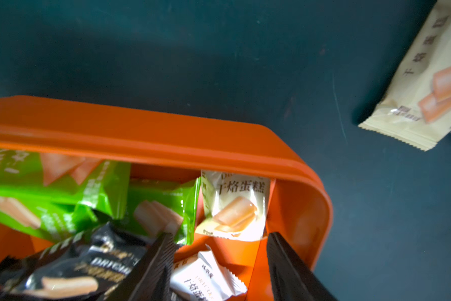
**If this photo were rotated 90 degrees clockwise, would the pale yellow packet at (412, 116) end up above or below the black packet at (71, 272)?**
below

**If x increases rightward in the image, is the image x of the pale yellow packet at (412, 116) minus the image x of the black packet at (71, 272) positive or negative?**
positive

